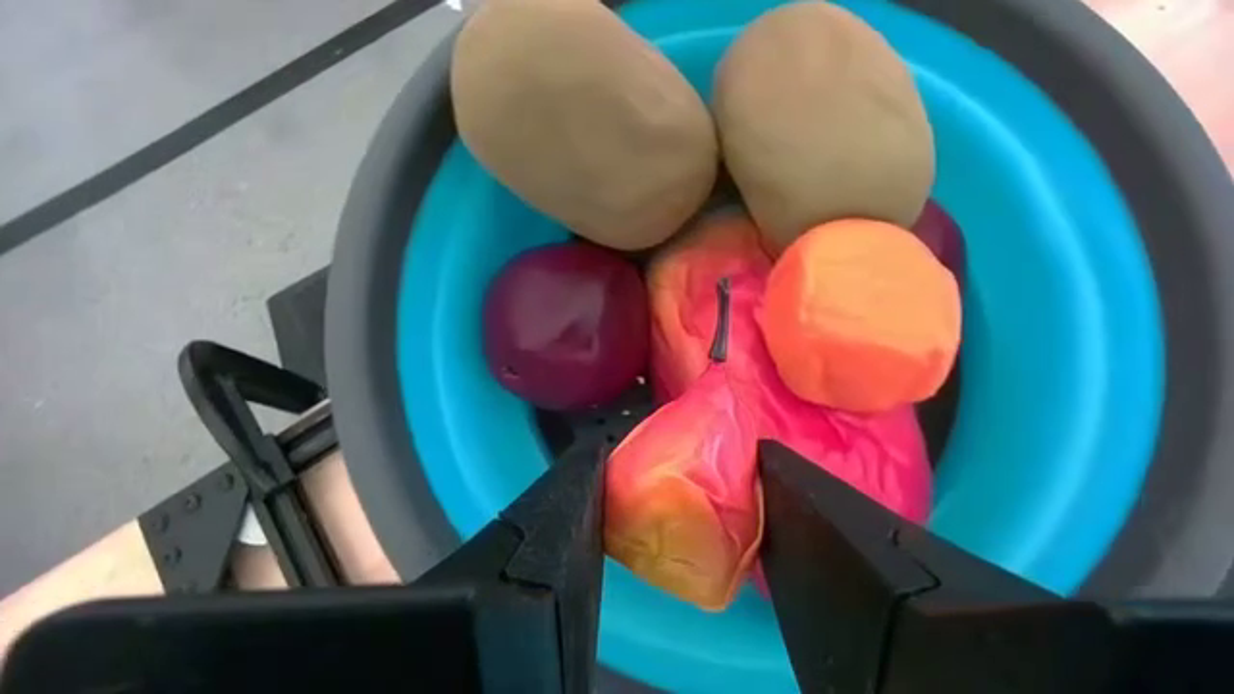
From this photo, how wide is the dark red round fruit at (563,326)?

4.3 cm

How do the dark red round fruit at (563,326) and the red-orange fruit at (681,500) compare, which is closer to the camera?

the red-orange fruit

